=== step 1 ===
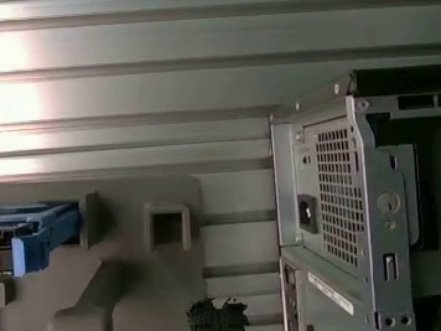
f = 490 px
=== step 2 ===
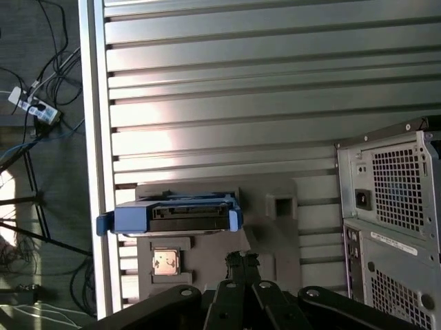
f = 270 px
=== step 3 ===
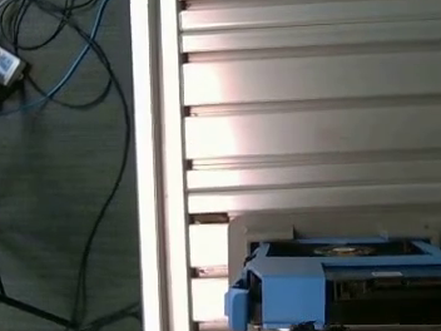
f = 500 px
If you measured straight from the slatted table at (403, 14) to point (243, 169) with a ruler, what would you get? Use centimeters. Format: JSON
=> {"value_cm": 16.4}
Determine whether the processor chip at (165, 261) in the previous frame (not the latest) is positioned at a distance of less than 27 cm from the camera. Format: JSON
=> {"value": false}
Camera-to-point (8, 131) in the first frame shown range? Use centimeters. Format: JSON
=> {"value_cm": 36.0}
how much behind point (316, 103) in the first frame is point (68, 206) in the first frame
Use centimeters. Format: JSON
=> {"value_cm": 5.0}
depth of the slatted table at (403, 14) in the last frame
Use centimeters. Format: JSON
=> {"value_cm": 35.1}
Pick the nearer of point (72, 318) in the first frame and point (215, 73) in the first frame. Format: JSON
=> {"value": "point (72, 318) in the first frame"}
